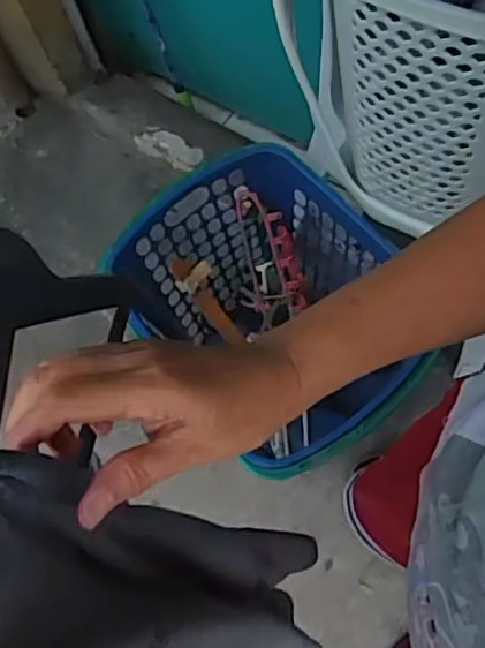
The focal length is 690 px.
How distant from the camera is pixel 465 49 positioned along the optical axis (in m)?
0.63

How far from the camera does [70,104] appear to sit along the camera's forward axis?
1550 mm

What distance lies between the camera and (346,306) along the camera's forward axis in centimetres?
36.0

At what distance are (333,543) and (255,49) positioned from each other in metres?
0.97

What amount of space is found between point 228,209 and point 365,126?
0.34m

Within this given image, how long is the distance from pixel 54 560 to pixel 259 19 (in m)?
1.27

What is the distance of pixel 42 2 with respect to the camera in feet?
4.26

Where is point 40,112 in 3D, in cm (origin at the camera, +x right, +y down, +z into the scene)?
(-46.6, -49.2, 159.8)

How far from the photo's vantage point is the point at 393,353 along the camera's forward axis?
0.37 meters

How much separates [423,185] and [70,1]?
2.798ft

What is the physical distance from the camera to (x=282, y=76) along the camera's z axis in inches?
56.99

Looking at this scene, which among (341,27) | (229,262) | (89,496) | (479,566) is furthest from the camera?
(229,262)

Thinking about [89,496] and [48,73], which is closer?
[89,496]

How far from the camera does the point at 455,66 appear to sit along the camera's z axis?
25.83 inches

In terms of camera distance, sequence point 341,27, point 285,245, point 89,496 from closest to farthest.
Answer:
point 89,496 < point 341,27 < point 285,245

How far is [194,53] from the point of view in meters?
1.41

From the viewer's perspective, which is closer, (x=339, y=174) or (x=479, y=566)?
(x=479, y=566)

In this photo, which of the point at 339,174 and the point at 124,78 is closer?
the point at 339,174

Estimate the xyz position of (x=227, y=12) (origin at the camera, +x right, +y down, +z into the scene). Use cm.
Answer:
(-3.1, -62.3, 132.9)

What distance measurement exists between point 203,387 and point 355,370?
3.51 inches

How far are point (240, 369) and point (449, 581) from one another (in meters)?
0.18

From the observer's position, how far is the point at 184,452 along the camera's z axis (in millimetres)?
304

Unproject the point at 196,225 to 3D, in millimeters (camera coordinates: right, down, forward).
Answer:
(-74, -161, 1118)
